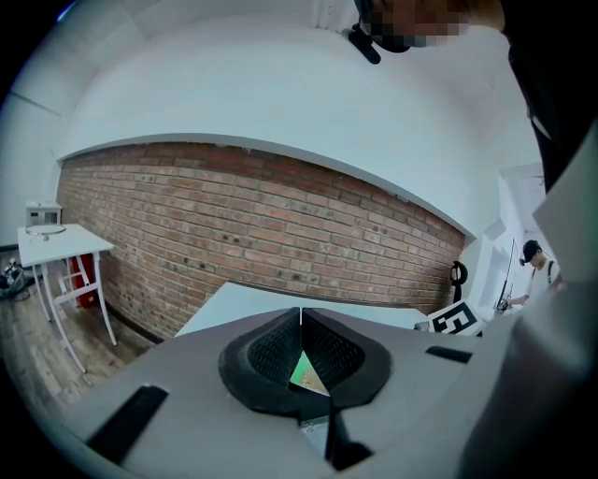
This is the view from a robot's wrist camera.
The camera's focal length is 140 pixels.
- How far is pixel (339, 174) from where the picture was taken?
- That's 684 millimetres.
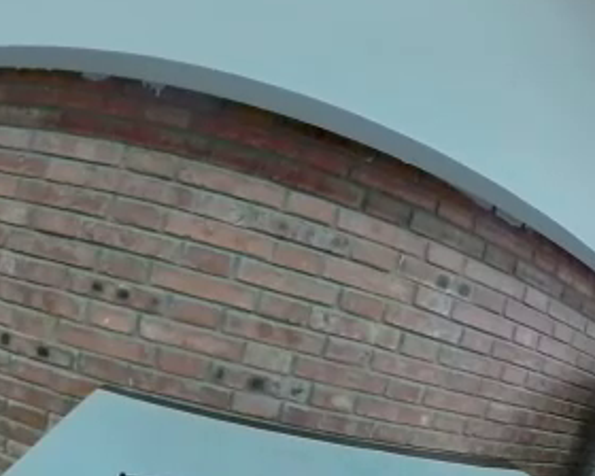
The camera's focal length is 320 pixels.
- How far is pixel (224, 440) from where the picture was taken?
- That's 503 millimetres.
